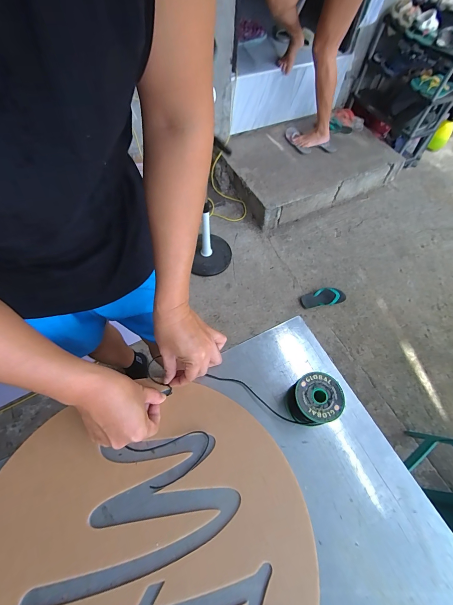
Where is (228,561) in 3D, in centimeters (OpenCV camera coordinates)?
(0.2, 33.4, 36.2)

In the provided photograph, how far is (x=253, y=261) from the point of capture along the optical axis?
1512 millimetres

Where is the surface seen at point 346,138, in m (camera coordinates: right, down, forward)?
(0.730, -0.999, 1.716)

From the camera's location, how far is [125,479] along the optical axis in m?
0.40

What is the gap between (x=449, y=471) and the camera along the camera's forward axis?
1.10 m

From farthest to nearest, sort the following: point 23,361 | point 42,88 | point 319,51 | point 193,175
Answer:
point 319,51
point 193,175
point 23,361
point 42,88

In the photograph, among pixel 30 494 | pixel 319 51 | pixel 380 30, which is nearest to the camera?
pixel 30 494

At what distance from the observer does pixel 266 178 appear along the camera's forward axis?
157.8 centimetres

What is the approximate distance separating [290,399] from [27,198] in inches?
16.94

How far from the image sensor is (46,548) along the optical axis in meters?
0.36

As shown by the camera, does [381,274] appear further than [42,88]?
Yes

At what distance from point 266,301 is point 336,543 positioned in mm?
1078

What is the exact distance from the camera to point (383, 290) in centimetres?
148.7

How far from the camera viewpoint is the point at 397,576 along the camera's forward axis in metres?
0.36

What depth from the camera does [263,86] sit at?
1.61 metres

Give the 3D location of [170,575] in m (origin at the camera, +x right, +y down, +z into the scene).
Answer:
(-0.071, 0.342, 0.353)

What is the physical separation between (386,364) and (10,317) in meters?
1.40

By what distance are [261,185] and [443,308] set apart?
1150mm

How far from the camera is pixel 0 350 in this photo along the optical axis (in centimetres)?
28.8

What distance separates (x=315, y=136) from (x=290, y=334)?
1610 mm

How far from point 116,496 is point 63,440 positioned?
115 millimetres

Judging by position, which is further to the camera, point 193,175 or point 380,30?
point 380,30

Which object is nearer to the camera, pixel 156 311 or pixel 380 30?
pixel 156 311
